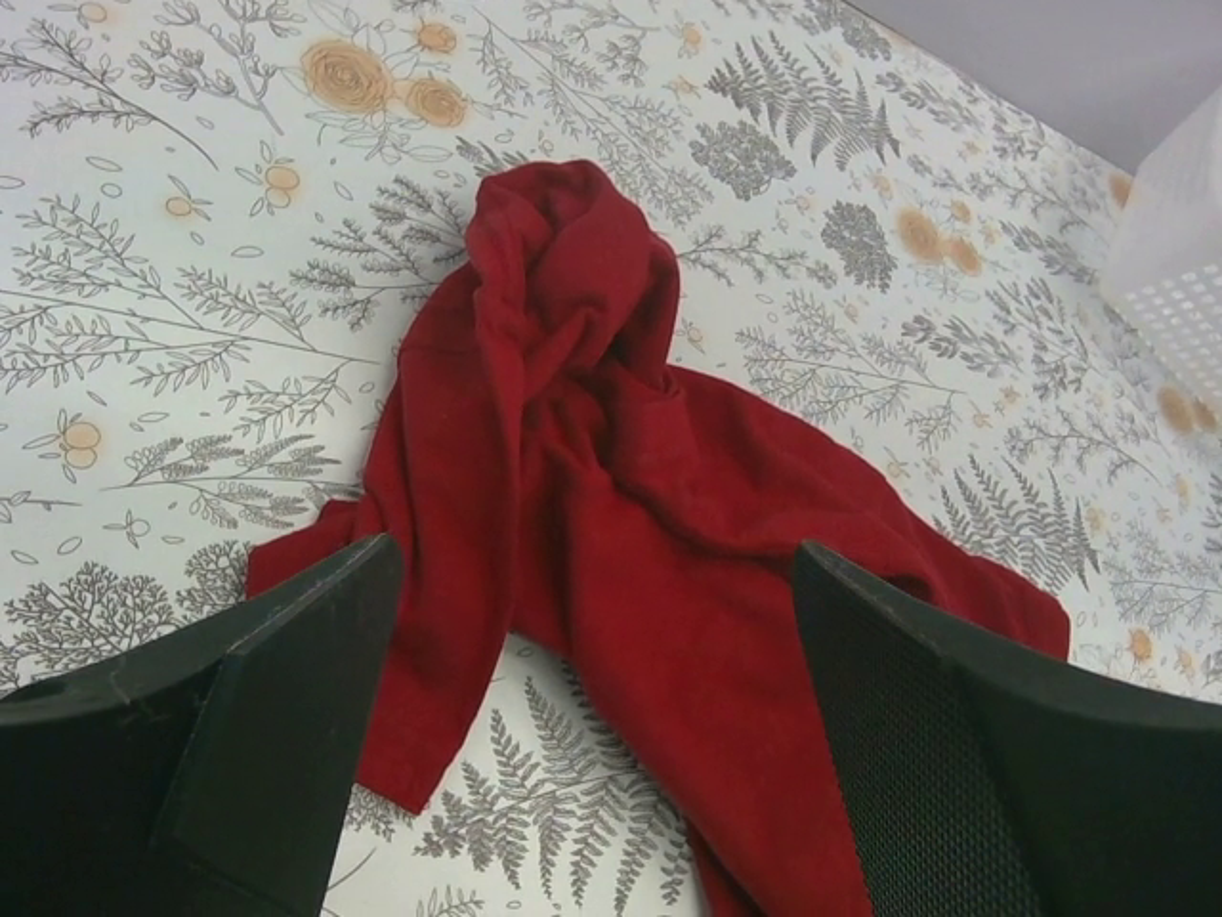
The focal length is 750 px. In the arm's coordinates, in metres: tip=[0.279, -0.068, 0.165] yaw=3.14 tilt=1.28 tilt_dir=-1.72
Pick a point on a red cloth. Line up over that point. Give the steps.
Red cloth: pixel (592, 497)
Going straight down, the gripper lands at: (429, 636)
Offset right in the image ≈ 0.049 m
Offset up in the image ≈ 0.049 m
Image right, in the arm's axes = (cos(yaw), sin(yaw)) = (cos(3.14), sin(3.14)) = (-1.000, 0.002)
Image up, in the arm's axes = (-sin(yaw), cos(yaw)) = (-0.002, -1.000)
Move = offset right × image right + offset up × image up = 0.049 × (-1.000, 0.002) + 0.049 × (-0.002, -1.000) = (-0.049, -0.049) m
New position = tip + move = (0.279, -0.068) + (-0.049, -0.049) = (0.230, -0.117) m
Length of the move = √((-0.049)² + (-0.049)²) = 0.069 m
Lined up before moving (within 0.02 m)? 0.069 ≥ 0.02, so no
